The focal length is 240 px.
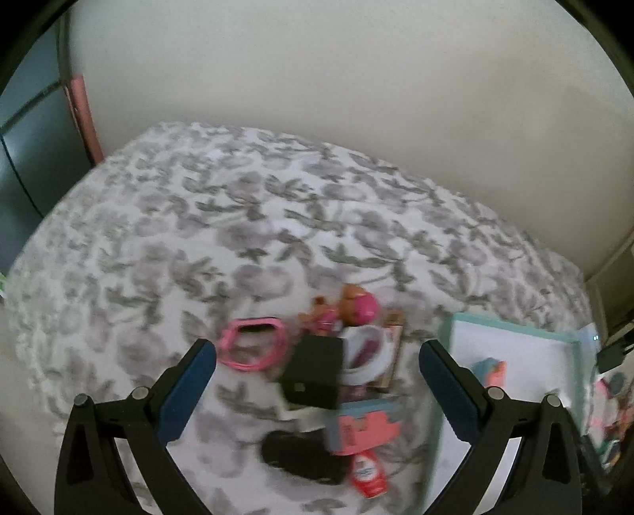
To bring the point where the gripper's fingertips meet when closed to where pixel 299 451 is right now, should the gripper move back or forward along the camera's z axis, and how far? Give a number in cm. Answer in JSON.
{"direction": "forward", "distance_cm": 2.7}

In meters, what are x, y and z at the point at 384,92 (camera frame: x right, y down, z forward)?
(0.130, -0.341, 0.355)

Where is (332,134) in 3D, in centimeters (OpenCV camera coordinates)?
(3.6, -29.6, 46.1)

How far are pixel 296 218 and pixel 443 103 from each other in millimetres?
354

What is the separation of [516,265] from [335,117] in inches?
17.65

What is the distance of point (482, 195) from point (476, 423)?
51.6cm

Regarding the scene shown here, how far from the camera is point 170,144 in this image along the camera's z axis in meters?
0.454

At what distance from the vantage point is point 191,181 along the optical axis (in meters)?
0.369

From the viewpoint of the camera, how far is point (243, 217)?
12.65 inches

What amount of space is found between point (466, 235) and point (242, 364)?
0.365 m

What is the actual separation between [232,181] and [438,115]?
397 mm

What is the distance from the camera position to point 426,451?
17.3 cm

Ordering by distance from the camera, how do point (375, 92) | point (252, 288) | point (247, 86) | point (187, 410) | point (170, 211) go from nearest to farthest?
1. point (187, 410)
2. point (252, 288)
3. point (170, 211)
4. point (375, 92)
5. point (247, 86)

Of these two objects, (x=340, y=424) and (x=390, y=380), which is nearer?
(x=340, y=424)

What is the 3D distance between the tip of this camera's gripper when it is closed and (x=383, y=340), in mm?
88

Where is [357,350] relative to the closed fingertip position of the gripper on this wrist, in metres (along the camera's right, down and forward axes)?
(0.038, 0.037, 0.083)

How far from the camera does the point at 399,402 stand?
204 mm

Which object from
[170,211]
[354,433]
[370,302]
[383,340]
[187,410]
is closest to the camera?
[187,410]

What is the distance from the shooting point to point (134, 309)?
232 mm

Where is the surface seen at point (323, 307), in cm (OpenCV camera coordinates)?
(0.7, 3.3, 23.1)

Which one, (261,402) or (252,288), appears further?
(252,288)

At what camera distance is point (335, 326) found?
218mm

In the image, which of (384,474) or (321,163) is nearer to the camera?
(384,474)

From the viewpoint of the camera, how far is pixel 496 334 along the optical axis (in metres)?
0.236

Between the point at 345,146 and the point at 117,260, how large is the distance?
0.479 meters

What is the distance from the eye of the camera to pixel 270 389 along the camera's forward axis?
20.6cm

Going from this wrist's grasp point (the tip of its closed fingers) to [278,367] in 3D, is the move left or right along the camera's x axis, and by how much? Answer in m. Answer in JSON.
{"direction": "left", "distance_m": 0.035}
